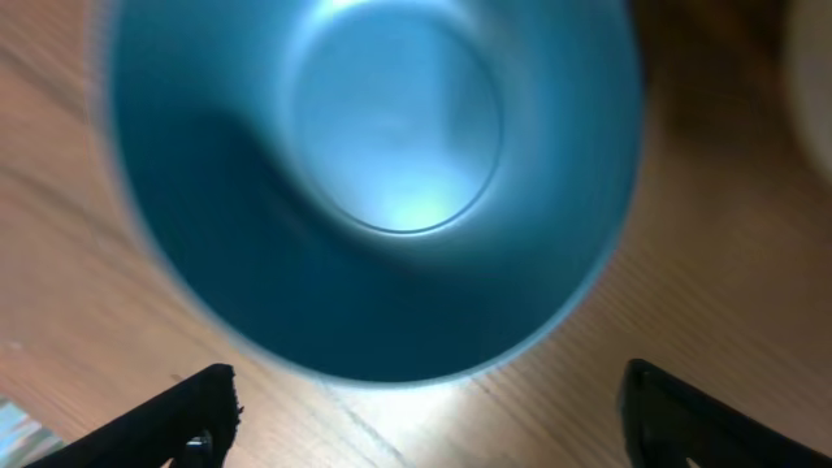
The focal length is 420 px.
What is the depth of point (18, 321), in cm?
28.7
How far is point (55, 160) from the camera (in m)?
0.23
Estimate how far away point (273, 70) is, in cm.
18.2
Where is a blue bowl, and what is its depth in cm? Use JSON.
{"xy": [389, 169], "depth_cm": 19.0}
